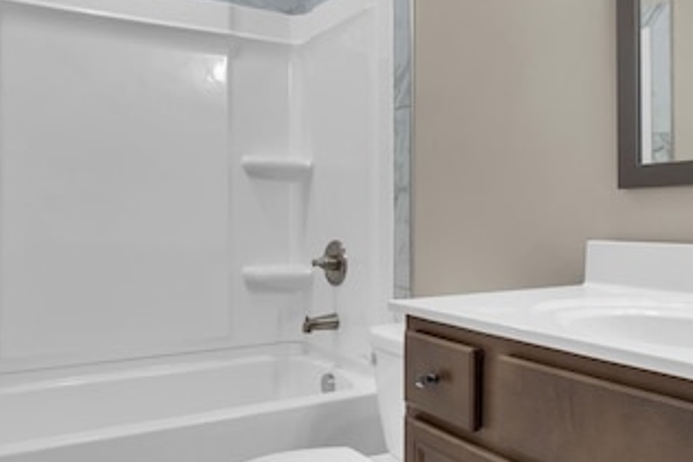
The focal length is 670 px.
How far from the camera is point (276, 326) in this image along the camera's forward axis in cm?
291

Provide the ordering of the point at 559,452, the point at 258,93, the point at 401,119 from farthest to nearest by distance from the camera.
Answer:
the point at 258,93 > the point at 401,119 > the point at 559,452

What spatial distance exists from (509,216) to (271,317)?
1387 millimetres

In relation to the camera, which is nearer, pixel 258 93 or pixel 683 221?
pixel 683 221

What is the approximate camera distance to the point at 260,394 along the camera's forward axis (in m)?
2.80

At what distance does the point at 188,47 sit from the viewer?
8.96 feet

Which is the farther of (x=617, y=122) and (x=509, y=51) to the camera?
(x=509, y=51)

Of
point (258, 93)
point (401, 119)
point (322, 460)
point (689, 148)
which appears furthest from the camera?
point (258, 93)

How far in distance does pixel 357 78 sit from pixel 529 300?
1428mm

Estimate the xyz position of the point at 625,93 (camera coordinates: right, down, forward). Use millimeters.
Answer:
(624, -306, 1444)

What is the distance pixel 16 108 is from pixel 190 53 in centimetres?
66

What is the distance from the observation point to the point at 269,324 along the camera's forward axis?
2.90m

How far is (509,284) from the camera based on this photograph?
1.82 metres

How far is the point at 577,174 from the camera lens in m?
1.60

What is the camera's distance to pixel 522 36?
1755 mm

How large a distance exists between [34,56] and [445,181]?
156cm

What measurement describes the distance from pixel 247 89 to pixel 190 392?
125 cm

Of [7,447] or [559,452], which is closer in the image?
[559,452]

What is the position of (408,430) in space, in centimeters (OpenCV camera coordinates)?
(12, 37, 127)

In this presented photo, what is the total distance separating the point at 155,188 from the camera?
2.69 meters

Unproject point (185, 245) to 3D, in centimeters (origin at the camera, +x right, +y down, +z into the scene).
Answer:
(-63, 5, 275)

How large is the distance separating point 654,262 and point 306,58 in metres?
1.88

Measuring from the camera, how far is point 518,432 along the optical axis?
1005 mm
